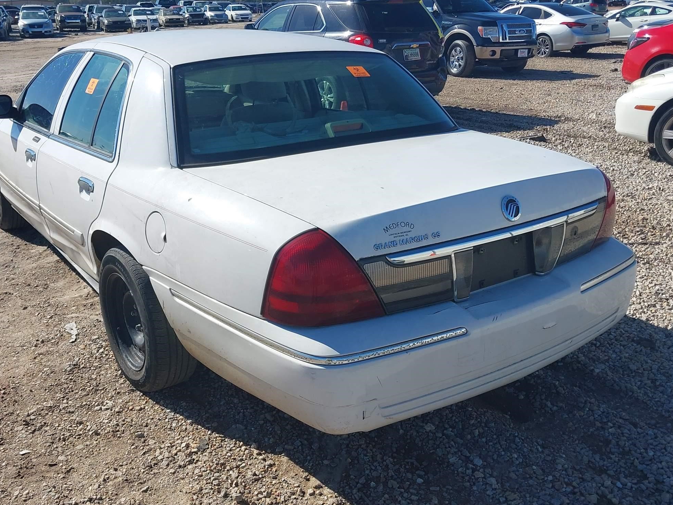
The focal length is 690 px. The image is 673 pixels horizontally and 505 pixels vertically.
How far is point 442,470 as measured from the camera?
2.91m

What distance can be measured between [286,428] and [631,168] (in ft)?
19.0

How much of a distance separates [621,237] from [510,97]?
25.5 feet

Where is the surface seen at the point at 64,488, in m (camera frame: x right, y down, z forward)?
(-1.13, 0.98, 2.80)

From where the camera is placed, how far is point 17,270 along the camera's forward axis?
506 centimetres

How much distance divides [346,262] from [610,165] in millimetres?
6179

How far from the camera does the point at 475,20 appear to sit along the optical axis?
15.1m

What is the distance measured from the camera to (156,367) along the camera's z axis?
125 inches

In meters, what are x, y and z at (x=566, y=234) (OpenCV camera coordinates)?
(0.96, -0.07, 2.98)

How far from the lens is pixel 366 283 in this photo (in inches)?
95.6

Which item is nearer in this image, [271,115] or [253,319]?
[253,319]

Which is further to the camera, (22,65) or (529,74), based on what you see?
(22,65)

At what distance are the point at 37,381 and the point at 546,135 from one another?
756 cm

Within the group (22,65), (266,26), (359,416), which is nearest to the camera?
(359,416)

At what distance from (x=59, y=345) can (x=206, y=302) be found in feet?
5.67

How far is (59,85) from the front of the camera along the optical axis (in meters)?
4.26

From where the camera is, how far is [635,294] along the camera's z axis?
4549mm

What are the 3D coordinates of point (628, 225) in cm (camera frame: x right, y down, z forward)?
(239, -22, 585)

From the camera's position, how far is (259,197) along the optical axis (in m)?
2.65

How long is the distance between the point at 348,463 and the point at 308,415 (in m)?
0.59

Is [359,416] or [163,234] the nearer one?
[359,416]

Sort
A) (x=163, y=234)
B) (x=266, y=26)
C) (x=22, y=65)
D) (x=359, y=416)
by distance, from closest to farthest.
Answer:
(x=359, y=416) → (x=163, y=234) → (x=266, y=26) → (x=22, y=65)

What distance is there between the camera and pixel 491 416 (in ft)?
10.7
